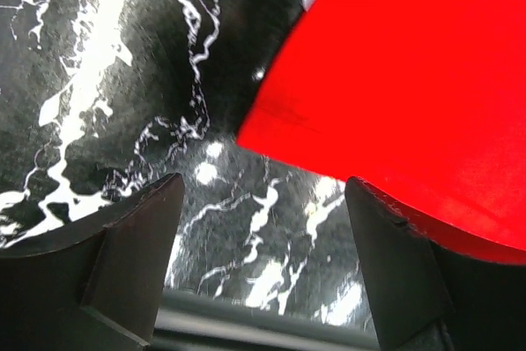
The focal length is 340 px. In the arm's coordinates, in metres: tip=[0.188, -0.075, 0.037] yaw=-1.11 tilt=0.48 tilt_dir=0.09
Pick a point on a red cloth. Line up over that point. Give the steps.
Red cloth: pixel (406, 85)
Where the gripper would land: (253, 157)
Offset right in the picture ≈ 0.076 m
Offset up in the picture ≈ 0.036 m
Picture right, in the arm's axes = (cos(yaw), sin(yaw)) = (cos(-1.11), sin(-1.11)) = (0.445, -0.896)
Picture up, in the arm's axes = (-sin(yaw), cos(yaw)) = (0.896, 0.445)
Move = offset right * picture right + offset up * picture up = 0.076 * (0.445, -0.896) + 0.036 * (0.896, 0.445) = (0.066, -0.052) m
Target = tip + move = (0.188, -0.075) + (0.066, -0.052) = (0.254, -0.127) m
Length of the move = sqrt(0.066^2 + (-0.052)^2) = 0.084 m
Lined up before the move (within 0.02 m)? 0.084 >= 0.02, so no
